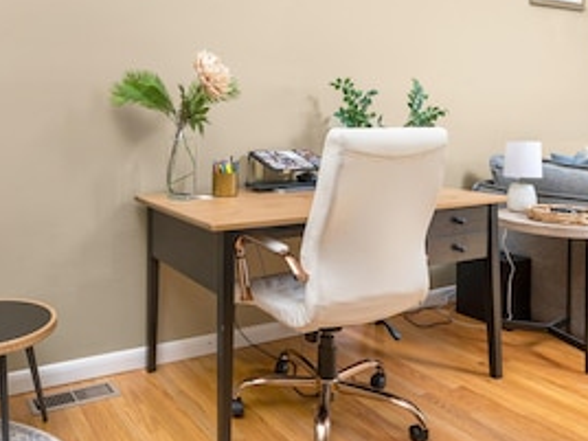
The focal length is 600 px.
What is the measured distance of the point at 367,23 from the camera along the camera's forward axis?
317 cm

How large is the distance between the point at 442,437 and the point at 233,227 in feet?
3.40

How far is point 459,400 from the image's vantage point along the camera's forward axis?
2.56 m

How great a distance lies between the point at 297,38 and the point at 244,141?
1.98 feet

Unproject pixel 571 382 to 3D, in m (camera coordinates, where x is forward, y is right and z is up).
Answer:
(2.77, 1.12, -0.64)

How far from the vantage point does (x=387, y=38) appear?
3.25 m

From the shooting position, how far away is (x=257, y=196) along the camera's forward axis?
261 centimetres

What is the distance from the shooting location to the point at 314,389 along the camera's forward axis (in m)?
2.61

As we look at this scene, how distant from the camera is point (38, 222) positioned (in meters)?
2.36

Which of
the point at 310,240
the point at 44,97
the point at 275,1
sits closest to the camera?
the point at 310,240

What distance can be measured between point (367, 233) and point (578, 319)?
5.66 feet

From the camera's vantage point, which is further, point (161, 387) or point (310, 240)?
point (161, 387)

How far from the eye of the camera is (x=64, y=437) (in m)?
2.14

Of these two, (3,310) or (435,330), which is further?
(435,330)

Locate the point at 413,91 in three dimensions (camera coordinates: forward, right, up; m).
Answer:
(3.26, 0.63, 0.72)

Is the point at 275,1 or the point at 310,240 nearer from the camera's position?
the point at 310,240

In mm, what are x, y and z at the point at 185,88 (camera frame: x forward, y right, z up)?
(2604, -496, 599)

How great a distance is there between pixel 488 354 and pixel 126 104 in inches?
76.7

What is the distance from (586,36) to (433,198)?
9.71ft

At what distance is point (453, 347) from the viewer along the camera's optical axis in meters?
3.10

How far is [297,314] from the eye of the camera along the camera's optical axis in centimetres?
204

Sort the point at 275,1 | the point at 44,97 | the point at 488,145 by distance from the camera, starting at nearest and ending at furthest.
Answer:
the point at 44,97
the point at 275,1
the point at 488,145

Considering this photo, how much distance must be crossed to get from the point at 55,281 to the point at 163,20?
1.21m
